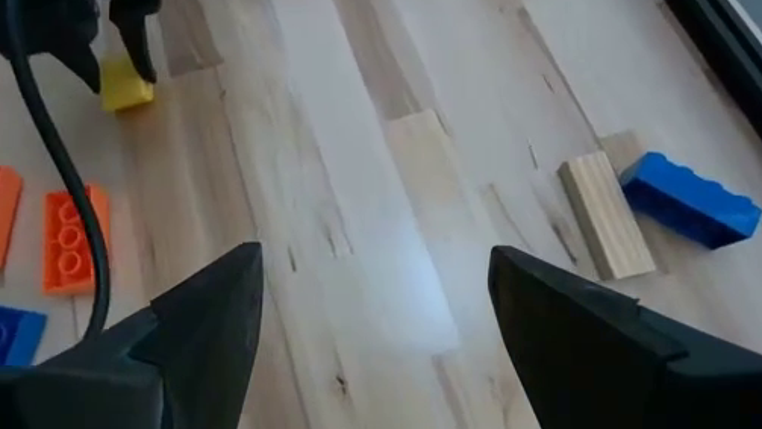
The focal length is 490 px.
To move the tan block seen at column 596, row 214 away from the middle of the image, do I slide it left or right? Right
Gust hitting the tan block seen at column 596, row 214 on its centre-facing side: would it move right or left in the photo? Right
